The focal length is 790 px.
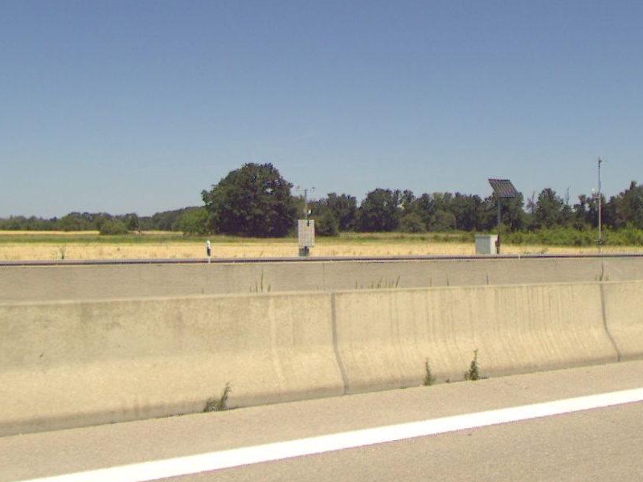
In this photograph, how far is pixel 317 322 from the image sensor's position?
22.4ft

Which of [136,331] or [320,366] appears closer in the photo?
[136,331]

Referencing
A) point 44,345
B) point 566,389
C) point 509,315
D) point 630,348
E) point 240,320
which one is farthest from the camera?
point 630,348

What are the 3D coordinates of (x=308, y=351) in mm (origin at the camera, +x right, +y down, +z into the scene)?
(-111, 887, 6674)

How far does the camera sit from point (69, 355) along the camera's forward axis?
5.70 meters

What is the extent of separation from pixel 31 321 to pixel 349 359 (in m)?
2.67

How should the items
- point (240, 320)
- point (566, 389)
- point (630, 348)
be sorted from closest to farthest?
point (240, 320) < point (566, 389) < point (630, 348)

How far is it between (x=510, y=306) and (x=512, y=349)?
42 cm

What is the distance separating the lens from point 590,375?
7604mm

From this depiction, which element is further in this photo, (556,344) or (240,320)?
(556,344)

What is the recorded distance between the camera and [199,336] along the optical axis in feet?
20.5

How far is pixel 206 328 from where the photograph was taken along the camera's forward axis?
20.6 feet

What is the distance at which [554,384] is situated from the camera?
23.0 feet

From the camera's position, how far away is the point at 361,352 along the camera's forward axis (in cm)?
684

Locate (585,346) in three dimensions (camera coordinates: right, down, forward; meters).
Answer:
(2.76, 1.06, 8.38)

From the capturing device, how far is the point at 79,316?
18.9 ft

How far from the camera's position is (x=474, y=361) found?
751 centimetres

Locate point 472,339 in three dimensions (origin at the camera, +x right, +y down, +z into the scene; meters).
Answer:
(1.44, 0.91, 7.67)

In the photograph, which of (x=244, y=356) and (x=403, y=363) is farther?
(x=403, y=363)

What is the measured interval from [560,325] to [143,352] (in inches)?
178

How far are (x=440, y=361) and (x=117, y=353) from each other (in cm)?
299

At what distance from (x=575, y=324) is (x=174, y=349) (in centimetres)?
452

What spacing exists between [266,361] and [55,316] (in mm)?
1712
